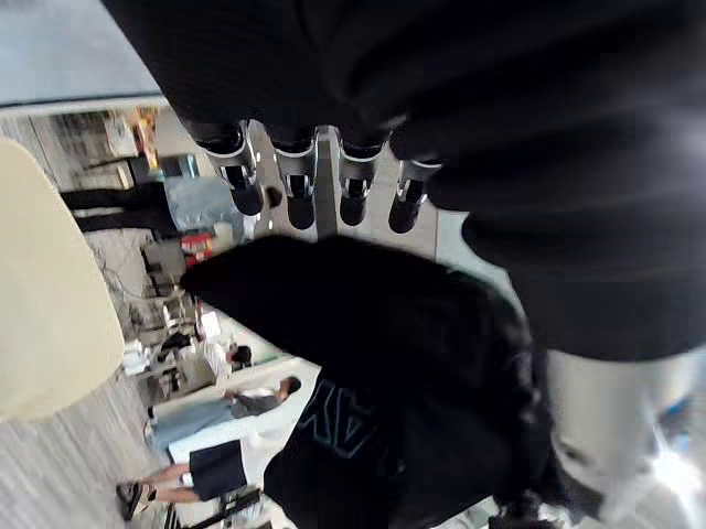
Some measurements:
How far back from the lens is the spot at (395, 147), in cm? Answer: 7
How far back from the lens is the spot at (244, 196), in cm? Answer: 16
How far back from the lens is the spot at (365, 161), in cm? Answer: 11
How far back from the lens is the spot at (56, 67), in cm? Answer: 42
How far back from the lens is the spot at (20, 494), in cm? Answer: 118
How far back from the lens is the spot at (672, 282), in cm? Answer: 7
